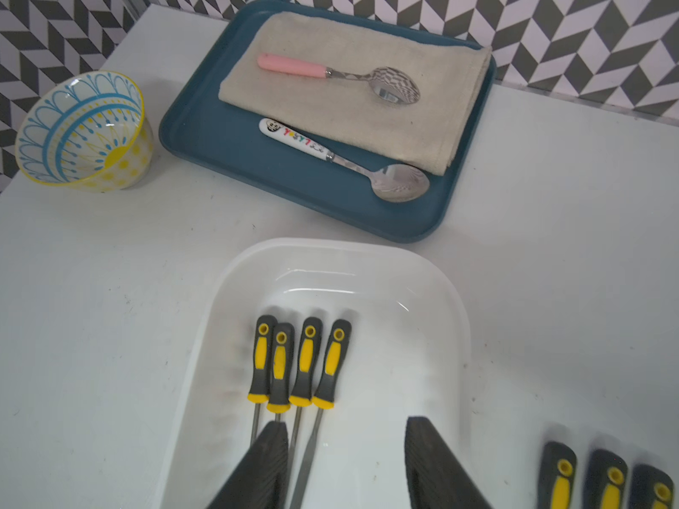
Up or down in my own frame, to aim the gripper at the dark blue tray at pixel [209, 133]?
up
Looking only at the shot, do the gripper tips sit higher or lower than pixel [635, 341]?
lower
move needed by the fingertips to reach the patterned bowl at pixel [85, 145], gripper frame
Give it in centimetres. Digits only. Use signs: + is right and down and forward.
-28.0, -5.6, +28.4
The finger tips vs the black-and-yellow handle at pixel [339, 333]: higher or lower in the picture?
lower
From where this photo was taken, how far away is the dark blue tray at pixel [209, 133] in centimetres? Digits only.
31.6
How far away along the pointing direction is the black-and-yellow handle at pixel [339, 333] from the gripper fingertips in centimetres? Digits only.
11.7
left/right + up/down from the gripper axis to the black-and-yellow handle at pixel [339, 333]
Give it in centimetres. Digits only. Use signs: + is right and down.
+0.7, +5.8
